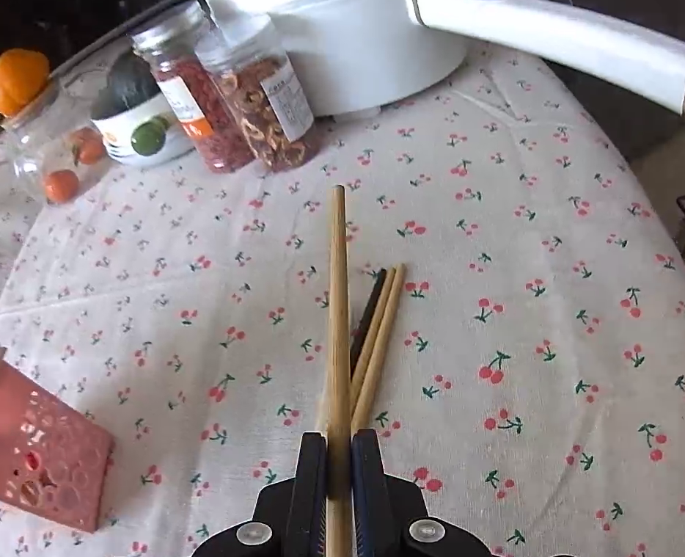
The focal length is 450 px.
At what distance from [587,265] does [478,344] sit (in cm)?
8.0

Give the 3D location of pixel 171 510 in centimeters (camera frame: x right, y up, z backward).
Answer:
(-9.1, -12.0, -20.3)

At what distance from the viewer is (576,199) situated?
0.26 m

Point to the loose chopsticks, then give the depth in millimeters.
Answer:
[375, 328], 238 millimeters

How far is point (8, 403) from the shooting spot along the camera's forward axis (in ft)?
0.56

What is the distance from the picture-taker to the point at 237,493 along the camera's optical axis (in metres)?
0.20

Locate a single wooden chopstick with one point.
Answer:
(339, 291)

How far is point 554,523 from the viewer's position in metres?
0.15

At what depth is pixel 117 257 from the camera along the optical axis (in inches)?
13.86

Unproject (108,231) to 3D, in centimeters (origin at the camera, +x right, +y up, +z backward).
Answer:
(-21.7, 4.8, -38.0)

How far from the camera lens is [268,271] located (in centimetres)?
29.0

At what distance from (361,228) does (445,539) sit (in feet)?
0.77

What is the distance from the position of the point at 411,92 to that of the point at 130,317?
0.28m

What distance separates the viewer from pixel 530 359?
0.20 metres

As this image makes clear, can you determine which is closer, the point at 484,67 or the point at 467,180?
the point at 467,180

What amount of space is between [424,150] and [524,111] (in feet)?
0.30

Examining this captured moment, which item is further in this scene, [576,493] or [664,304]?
[664,304]

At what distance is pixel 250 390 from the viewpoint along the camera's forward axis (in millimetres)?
239

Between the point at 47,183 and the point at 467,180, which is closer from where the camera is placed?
the point at 467,180
